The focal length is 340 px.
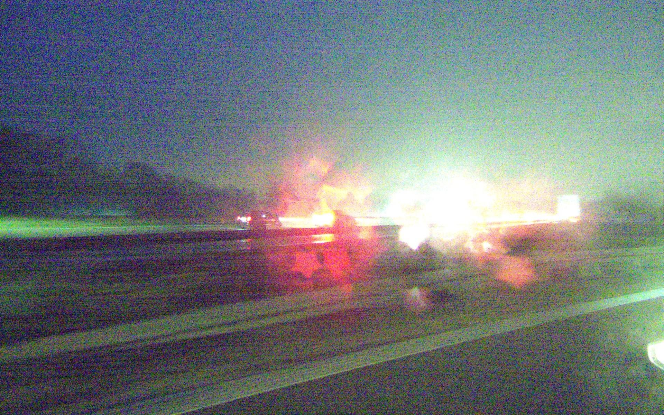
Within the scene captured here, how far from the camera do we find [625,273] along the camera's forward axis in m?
8.36

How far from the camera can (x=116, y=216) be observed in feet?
84.7

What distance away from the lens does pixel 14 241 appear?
23.3 ft

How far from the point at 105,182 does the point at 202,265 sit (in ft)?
164

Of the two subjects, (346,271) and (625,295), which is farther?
(346,271)

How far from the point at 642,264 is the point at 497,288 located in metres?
7.60

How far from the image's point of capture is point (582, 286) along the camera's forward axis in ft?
21.4

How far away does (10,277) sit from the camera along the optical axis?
688 centimetres

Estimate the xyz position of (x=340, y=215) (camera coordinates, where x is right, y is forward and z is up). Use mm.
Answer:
(476, 29059, -449)

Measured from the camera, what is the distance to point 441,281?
17.3 ft

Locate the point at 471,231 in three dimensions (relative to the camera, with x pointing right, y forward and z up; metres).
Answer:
(10.27, 25.54, -1.57)

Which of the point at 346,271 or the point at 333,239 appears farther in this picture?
the point at 333,239

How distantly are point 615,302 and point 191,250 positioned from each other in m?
10.8

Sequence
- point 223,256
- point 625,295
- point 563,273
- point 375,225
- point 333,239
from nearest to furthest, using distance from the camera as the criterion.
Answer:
1. point 625,295
2. point 563,273
3. point 223,256
4. point 333,239
5. point 375,225

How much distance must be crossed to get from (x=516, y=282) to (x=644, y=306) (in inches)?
77.4

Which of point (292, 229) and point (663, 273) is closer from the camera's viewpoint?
point (663, 273)

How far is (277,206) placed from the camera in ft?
42.7

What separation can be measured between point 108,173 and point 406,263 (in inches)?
2083

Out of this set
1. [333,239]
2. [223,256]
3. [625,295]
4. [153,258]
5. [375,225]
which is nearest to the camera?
[625,295]

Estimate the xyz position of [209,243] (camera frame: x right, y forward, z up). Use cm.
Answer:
(-496, 1354, -127)

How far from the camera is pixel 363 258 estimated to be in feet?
35.4

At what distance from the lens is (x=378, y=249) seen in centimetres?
1327

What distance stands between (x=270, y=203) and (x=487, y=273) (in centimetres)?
869
